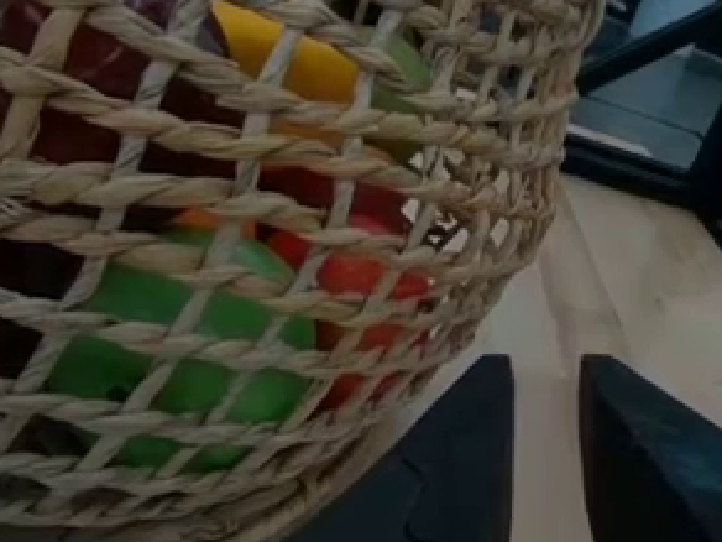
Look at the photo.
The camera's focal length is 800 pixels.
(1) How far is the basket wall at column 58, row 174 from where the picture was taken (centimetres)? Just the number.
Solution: 19.1
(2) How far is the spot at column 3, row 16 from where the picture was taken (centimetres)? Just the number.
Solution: 19.4
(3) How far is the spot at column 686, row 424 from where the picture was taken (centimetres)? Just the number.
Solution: 8.0
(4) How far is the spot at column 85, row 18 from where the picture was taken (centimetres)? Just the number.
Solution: 18.8
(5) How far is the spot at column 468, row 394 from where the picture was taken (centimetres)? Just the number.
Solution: 9.0
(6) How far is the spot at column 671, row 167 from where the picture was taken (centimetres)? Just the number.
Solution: 82.0
